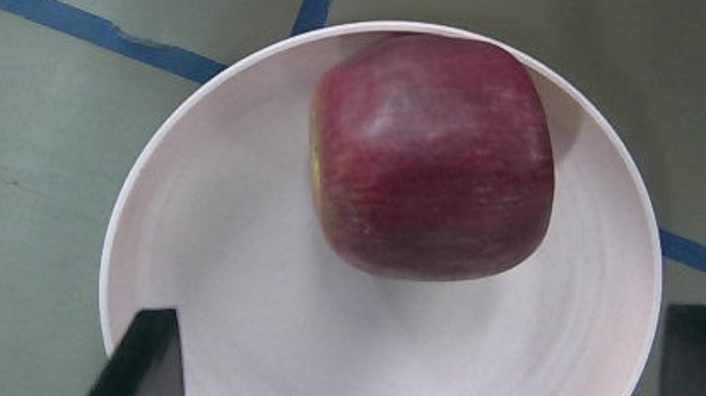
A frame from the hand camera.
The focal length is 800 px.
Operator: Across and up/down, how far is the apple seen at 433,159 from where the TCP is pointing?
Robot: 0.7cm to the right / 2.0cm up
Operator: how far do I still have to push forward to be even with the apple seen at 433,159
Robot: 6.2cm
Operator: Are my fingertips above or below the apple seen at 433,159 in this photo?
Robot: below
